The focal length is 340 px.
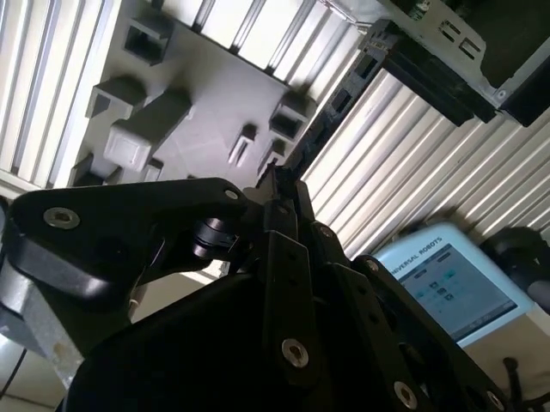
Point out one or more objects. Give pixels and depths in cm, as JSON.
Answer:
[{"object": "dark strip", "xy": [330, 112], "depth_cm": 15.6}]

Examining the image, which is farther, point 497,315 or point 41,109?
point 497,315

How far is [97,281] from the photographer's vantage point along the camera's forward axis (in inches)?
2.50

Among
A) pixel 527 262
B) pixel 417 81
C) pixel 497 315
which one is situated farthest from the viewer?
pixel 497 315

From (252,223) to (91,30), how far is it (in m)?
0.321

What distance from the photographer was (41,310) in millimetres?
65

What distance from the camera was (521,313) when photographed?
459mm

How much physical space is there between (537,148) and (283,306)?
1.423 feet

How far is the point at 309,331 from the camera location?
7.0 cm

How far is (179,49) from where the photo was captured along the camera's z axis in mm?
324

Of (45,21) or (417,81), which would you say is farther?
(45,21)

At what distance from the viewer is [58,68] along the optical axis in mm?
340

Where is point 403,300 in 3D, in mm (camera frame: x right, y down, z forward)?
(39, 29, 102)

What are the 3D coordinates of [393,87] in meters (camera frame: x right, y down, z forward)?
(0.122, -0.121, 0.346)

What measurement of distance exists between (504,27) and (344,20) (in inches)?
5.28

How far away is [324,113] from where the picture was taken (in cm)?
16.0

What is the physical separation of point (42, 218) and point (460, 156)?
410 millimetres

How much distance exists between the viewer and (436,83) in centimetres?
20.4
